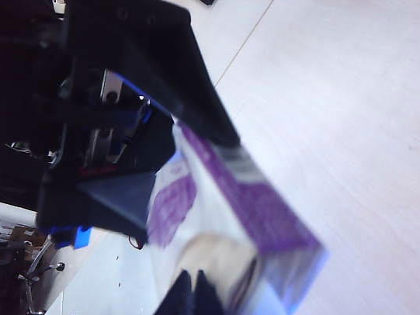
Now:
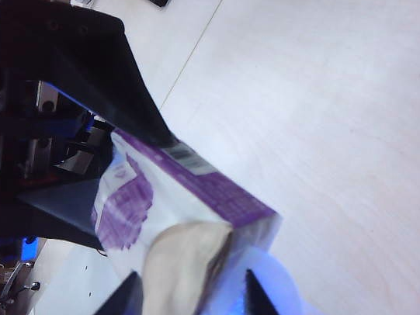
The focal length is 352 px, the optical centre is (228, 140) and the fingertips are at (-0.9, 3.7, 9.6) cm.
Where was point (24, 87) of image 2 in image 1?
[88, 75]
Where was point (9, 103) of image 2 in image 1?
[75, 91]
